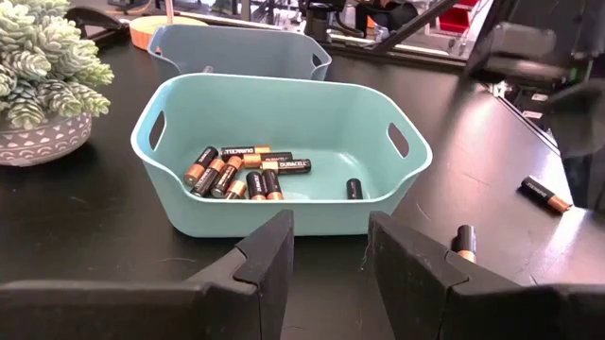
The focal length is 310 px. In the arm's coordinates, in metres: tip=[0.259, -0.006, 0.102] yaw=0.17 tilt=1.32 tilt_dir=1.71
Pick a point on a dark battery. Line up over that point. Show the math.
Dark battery: pixel (209, 155)
Spot straight below the gripper: below the image
Error right in the image ≈ -0.100 m
Error up in the image ≈ 0.193 m
Image right, in the arm's axes = (cos(yaw), sin(yaw)) = (cos(0.17), sin(0.17)) = (0.986, 0.169)
Image up, in the arm's axes = (-sin(yaw), cos(yaw)) = (-0.169, 0.986)
Move = error right * image right + error up * image up = -0.100 * (0.986, 0.169) + 0.193 * (-0.169, 0.986) = (-0.131, 0.173) m
New position = tip + move = (0.259, -0.006) + (-0.131, 0.173) = (0.128, 0.167) m
Length of the move = sqrt((-0.131)^2 + 0.173^2) = 0.217 m
Lined up to begin with (within 0.02 m)? 0.217 >= 0.02, so no
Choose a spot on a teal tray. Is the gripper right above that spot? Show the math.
Teal tray: pixel (324, 121)
Spot straight below the gripper: below the image
Error right in the image ≈ 0.017 m
Error up in the image ≈ 0.229 m
Image right, in the arm's axes = (cos(yaw), sin(yaw)) = (cos(0.17), sin(0.17)) = (0.986, 0.169)
Image up, in the arm's axes = (-sin(yaw), cos(yaw)) = (-0.169, 0.986)
Move = error right * image right + error up * image up = 0.017 * (0.986, 0.169) + 0.229 * (-0.169, 0.986) = (-0.022, 0.229) m
New position = tip + move = (0.259, -0.006) + (-0.022, 0.229) = (0.237, 0.223) m
Length of the move = sqrt((-0.022)^2 + 0.229^2) = 0.230 m
Lined up (within 0.02 m)? 0.230 >= 0.02, so no
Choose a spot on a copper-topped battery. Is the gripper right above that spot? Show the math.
Copper-topped battery: pixel (230, 151)
Spot straight below the gripper: below the image
Error right in the image ≈ -0.081 m
Error up in the image ≈ 0.203 m
Image right, in the arm's axes = (cos(yaw), sin(yaw)) = (cos(0.17), sin(0.17)) = (0.986, 0.169)
Image up, in the arm's axes = (-sin(yaw), cos(yaw)) = (-0.169, 0.986)
Move = error right * image right + error up * image up = -0.081 * (0.986, 0.169) + 0.203 * (-0.169, 0.986) = (-0.114, 0.186) m
New position = tip + move = (0.259, -0.006) + (-0.114, 0.186) = (0.145, 0.180) m
Length of the move = sqrt((-0.114)^2 + 0.186^2) = 0.218 m
Lined up (within 0.02 m)? 0.218 >= 0.02, so no
